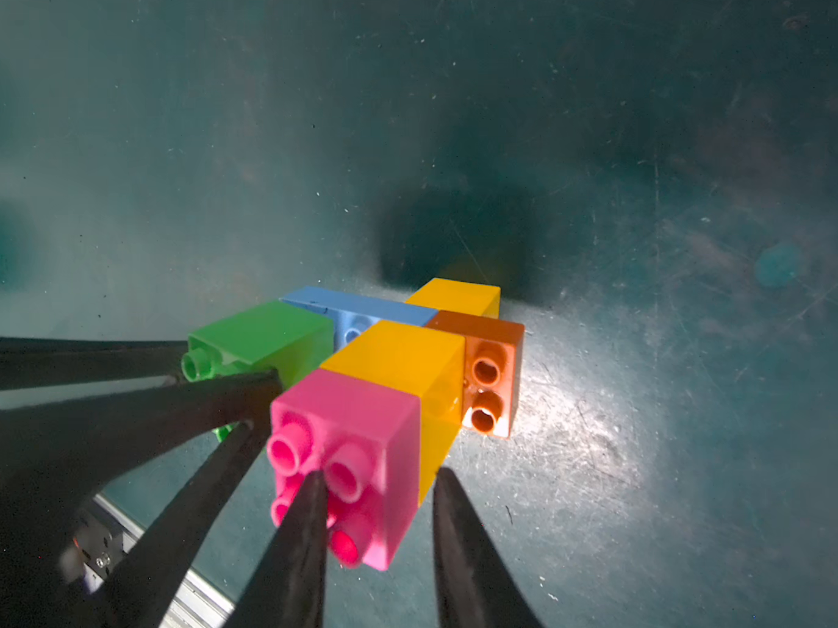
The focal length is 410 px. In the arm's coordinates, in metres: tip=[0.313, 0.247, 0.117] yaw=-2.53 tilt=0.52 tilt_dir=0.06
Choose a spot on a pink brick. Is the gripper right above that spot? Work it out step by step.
Pink brick: pixel (346, 425)
Where the gripper would land: (369, 497)
Gap right in the picture ≈ -0.003 m
Gap up in the picture ≈ 0.020 m
Picture right, in the arm's axes = (cos(yaw), sin(yaw)) = (cos(-2.53), sin(-2.53)) = (-0.819, -0.574)
Picture up, in the arm's axes = (-sin(yaw), cos(yaw)) = (0.574, -0.819)
Move = gap right · picture right + gap up · picture up = -0.003 · (-0.819, -0.574) + 0.020 · (0.574, -0.819) = (0.014, -0.015) m
Goal = tip + move = (0.313, 0.247) + (0.014, -0.015) = (0.327, 0.232) m
Length of the move = √(0.014² + (-0.015)²) = 0.021 m
Lined up (within 0.02 m)? 0.021 ≥ 0.02, so no
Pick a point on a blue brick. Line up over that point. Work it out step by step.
Blue brick: pixel (355, 313)
Where the gripper would land: (369, 497)
Gap right in the picture ≈ -0.030 m
Gap up in the picture ≈ 0.023 m
Picture right, in the arm's axes = (cos(yaw), sin(yaw)) = (cos(-2.53), sin(-2.53)) = (-0.819, -0.574)
Picture up, in the arm's axes = (-sin(yaw), cos(yaw)) = (0.574, -0.819)
Move = gap right · picture right + gap up · picture up = -0.030 · (-0.819, -0.574) + 0.023 · (0.574, -0.819) = (0.038, -0.002) m
Goal = tip + move = (0.313, 0.247) + (0.038, -0.002) = (0.351, 0.245) m
Length of the move = √(0.038² + (-0.002)²) = 0.038 m
Lined up before the move (within 0.02 m)? 0.038 ≥ 0.02, so no
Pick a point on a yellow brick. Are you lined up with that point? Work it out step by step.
Yellow brick: pixel (407, 358)
Where the gripper would land: (369, 497)
Gap right in the picture ≈ -0.001 m
Gap up in the picture ≈ 0.023 m
Picture right, in the arm's axes = (cos(yaw), sin(yaw)) = (cos(-2.53), sin(-2.53)) = (-0.819, -0.574)
Picture up, in the arm's axes = (-sin(yaw), cos(yaw)) = (0.574, -0.819)
Move = gap right · picture right + gap up · picture up = -0.001 · (-0.819, -0.574) + 0.023 · (0.574, -0.819) = (0.014, -0.018) m
Goal = tip + move = (0.313, 0.247) + (0.014, -0.018) = (0.327, 0.229) m
Length of the move = √(0.014² + (-0.018)²) = 0.023 m
Lined up (within 0.02 m)? 0.023 ≥ 0.02, so no
